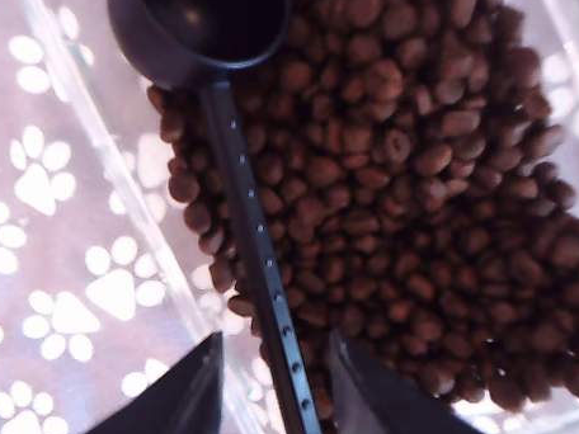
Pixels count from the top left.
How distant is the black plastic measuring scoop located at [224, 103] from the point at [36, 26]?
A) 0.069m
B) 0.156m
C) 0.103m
C
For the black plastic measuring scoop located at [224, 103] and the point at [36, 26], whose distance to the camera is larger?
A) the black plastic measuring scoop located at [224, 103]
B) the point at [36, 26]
B
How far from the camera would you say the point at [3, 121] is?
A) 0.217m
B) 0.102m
A
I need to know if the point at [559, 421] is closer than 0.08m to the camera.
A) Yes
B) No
B
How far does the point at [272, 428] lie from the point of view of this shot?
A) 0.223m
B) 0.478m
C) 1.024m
A
